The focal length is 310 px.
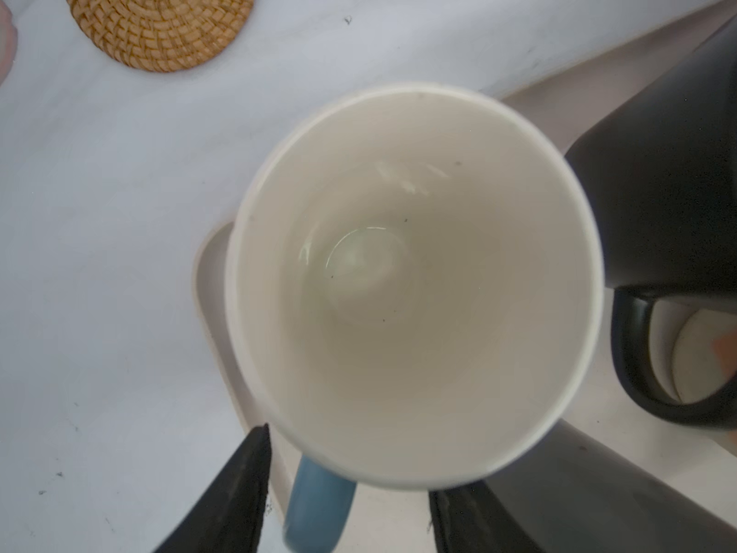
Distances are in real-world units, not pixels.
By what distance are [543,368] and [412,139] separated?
0.204 feet

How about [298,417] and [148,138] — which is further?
[148,138]

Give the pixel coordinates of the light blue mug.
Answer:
[413, 286]

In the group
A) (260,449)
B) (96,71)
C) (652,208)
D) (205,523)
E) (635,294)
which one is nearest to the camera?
(205,523)

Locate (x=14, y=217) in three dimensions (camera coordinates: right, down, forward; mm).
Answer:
(-197, -31, 158)

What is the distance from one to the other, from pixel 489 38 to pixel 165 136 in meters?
0.190

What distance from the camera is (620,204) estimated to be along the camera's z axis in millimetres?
117

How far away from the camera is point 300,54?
0.170m

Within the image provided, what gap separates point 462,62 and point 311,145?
0.500ft

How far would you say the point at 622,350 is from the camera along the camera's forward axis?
13.5 cm

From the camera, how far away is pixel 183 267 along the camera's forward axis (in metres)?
0.166

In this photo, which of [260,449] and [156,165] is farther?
[156,165]

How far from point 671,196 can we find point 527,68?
0.397 ft

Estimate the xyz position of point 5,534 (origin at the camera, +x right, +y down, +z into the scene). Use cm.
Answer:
(-19.9, 13.2, 16.0)

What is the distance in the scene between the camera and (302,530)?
76mm

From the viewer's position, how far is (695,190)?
9.0cm

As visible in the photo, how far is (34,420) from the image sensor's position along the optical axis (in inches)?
6.31

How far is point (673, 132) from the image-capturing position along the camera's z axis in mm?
95
